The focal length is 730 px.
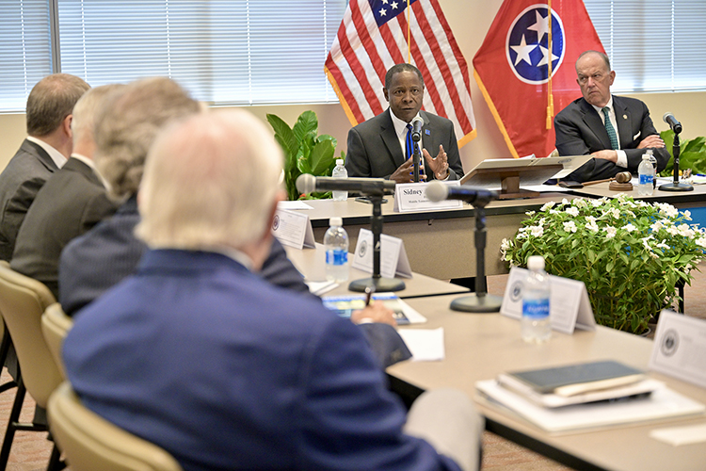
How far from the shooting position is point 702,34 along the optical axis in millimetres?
7707

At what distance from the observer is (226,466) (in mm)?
896

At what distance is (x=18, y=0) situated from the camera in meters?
6.11

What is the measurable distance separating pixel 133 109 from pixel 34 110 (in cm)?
163

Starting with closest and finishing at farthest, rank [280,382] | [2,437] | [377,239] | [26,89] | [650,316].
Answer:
1. [280,382]
2. [377,239]
3. [2,437]
4. [650,316]
5. [26,89]

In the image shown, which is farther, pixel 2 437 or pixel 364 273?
pixel 2 437

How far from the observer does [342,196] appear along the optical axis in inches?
171

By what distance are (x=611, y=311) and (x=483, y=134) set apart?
390 cm

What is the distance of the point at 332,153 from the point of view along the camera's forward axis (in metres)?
5.96

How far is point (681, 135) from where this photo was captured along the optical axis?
7574 mm

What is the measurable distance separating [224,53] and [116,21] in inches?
37.5

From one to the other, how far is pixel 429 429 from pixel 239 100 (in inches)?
226

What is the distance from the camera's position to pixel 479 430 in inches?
49.9

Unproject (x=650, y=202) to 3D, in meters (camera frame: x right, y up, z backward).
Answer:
(1.59, 0.18, -3.89)

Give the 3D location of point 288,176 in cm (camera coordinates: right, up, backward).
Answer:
(-53, 48, -601)

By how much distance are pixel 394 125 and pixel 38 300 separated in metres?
3.17

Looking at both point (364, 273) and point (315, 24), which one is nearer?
point (364, 273)

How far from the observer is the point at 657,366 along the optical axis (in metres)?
1.48

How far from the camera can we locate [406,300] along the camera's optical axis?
215 centimetres

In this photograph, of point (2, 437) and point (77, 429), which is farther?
point (2, 437)

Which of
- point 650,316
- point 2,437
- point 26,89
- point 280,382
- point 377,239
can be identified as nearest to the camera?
point 280,382

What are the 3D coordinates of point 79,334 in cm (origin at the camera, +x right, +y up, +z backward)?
(-38, -14, -103)

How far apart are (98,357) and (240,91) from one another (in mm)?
5887
